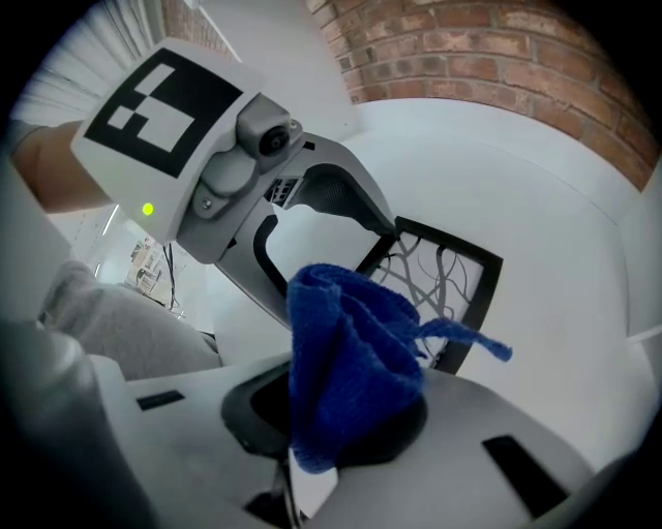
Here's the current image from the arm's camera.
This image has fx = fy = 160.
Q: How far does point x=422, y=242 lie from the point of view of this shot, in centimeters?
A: 13.8 centimeters
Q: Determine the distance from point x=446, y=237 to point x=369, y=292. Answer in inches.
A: 4.0 inches
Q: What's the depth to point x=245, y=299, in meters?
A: 0.204 meters
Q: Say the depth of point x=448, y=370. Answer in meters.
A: 0.082 meters
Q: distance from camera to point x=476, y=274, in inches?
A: 4.1 inches
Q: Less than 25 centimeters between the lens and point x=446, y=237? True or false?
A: true
